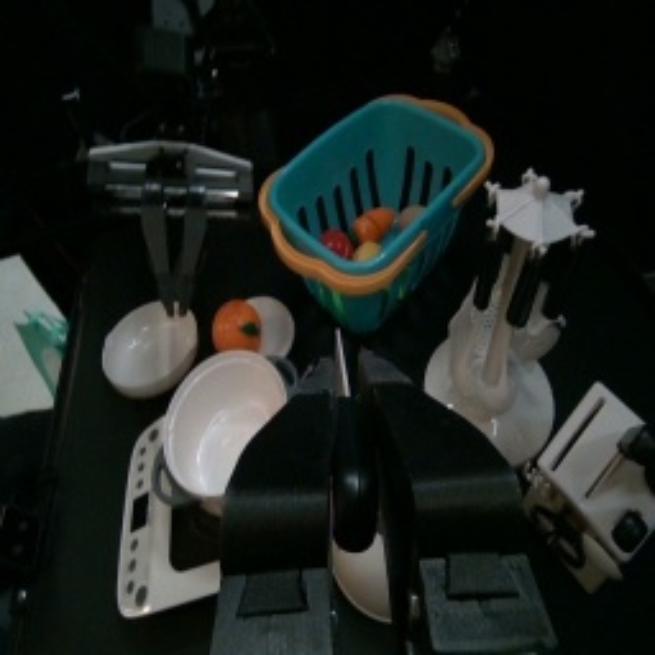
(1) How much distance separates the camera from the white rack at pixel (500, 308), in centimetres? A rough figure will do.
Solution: Estimated at 35 cm.
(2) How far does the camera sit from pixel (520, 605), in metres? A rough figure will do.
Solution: Close to 0.07 m.
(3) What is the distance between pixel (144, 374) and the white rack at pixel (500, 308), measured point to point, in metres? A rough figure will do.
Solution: It's about 0.44 m.
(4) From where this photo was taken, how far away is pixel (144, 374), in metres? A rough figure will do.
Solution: I'd estimate 0.53 m.
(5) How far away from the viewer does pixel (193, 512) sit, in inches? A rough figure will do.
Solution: Its depth is about 16 in.
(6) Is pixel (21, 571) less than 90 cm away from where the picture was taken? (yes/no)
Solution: Yes.
